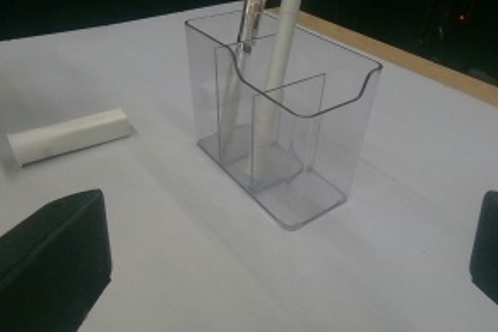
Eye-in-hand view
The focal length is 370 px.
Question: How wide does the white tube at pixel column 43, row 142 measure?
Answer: 2.2 cm

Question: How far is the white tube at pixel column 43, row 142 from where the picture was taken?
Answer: 28.5 cm

